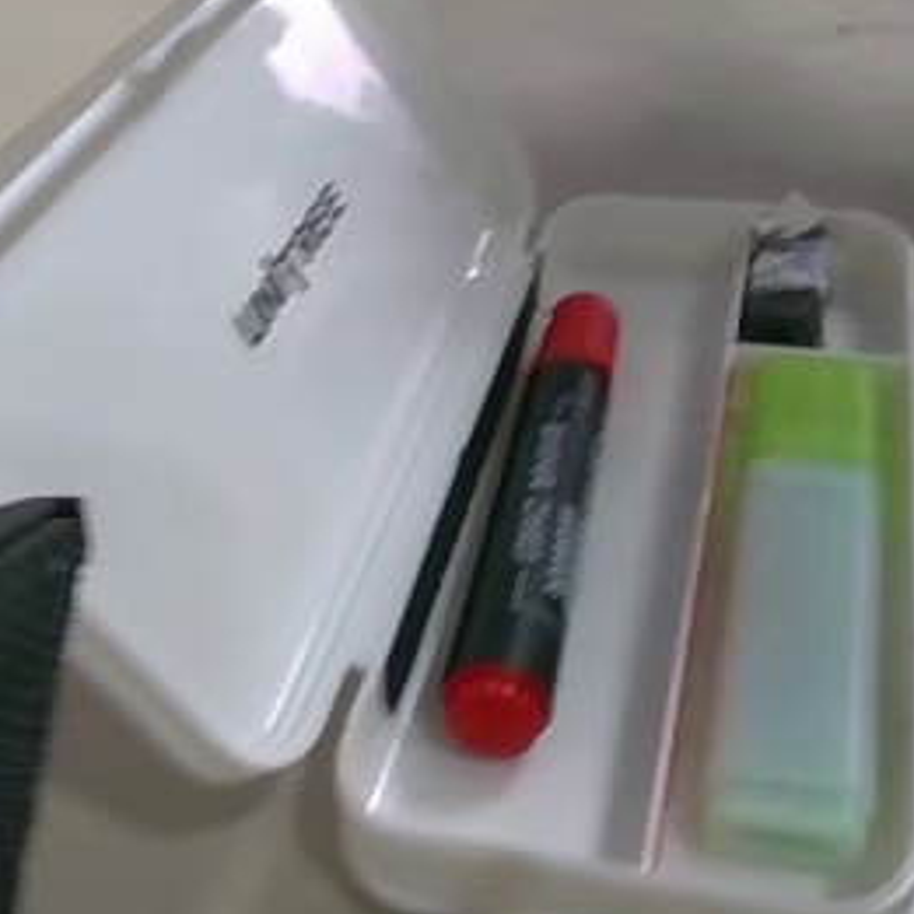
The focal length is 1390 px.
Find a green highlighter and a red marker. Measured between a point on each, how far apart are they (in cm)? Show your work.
Green highlighter: pixel (800, 653), depth ≈ 21.7 cm
Red marker: pixel (502, 667), depth ≈ 21.2 cm
Gap across the image ≈ 4.7 cm
Depth gap = 21.7 - 21.2 = 0.5 cm
Total distance = sqrt(gap across the image^2 + depth gap^2) = sqrt(4.7^2 + 0.5^2) = 4.7 cm
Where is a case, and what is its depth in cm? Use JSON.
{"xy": [229, 320], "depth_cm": 23.2}
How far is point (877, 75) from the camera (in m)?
0.397
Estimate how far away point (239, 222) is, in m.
0.240
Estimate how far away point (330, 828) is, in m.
0.213
